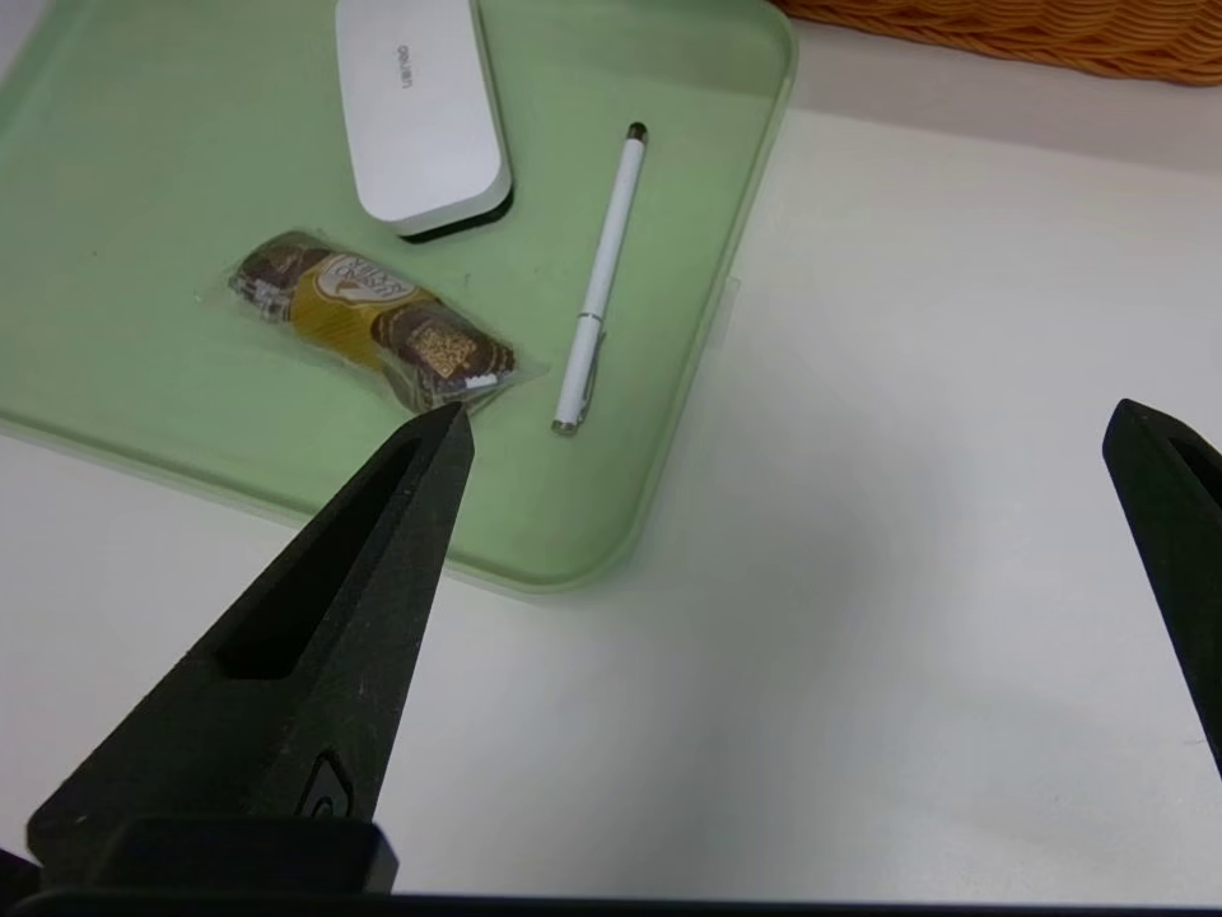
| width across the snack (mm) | 38 |
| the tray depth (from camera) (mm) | 385 |
